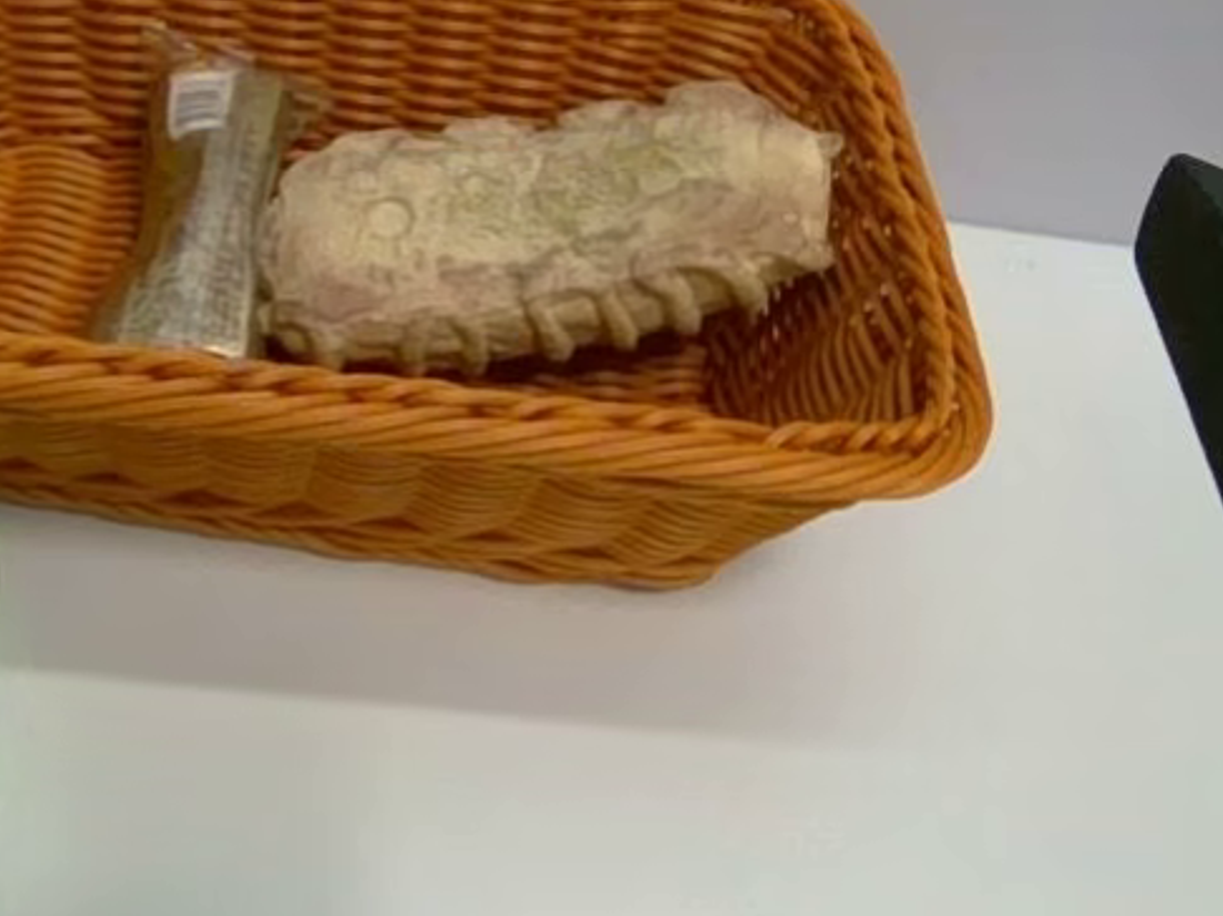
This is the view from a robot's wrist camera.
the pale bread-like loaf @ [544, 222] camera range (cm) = 41.6
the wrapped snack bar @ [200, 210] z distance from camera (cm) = 41.4
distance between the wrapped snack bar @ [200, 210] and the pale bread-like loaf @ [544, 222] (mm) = 87
